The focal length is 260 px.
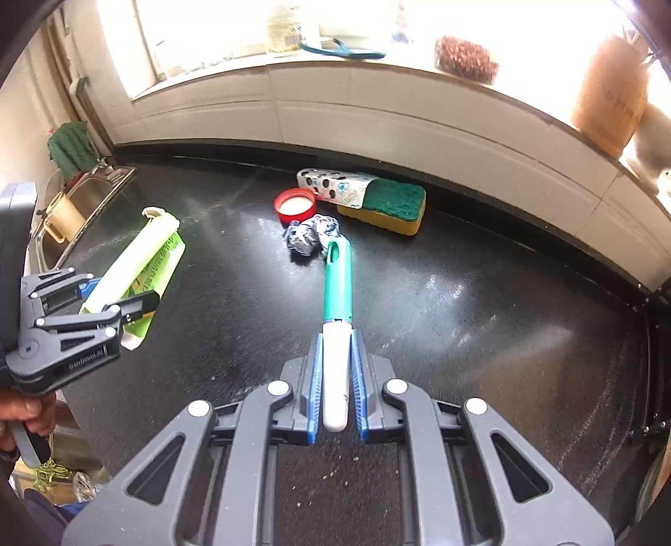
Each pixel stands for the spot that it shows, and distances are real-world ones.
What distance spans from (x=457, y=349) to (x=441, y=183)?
18.8 cm

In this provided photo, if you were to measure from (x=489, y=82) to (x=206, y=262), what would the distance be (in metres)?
0.372

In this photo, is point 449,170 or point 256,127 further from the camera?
point 256,127

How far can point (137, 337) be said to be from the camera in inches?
6.11

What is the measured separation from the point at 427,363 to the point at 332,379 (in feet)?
0.467

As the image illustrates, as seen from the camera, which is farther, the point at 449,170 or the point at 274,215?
the point at 274,215

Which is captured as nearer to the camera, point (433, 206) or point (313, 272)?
point (313, 272)

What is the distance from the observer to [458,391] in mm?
195

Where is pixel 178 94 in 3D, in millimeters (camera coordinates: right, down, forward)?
(-286, -320, 307)

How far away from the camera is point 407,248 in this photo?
276mm

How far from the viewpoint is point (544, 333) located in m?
0.210

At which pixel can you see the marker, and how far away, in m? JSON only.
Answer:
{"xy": [336, 319], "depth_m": 0.114}

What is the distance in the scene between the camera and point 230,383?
0.212 meters

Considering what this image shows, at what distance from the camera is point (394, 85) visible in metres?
0.207

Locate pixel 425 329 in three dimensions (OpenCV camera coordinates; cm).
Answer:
(8.3, 5.2, 22.9)

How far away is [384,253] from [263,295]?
13.6cm

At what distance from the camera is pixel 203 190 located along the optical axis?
0.362m

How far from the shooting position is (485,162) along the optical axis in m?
0.229
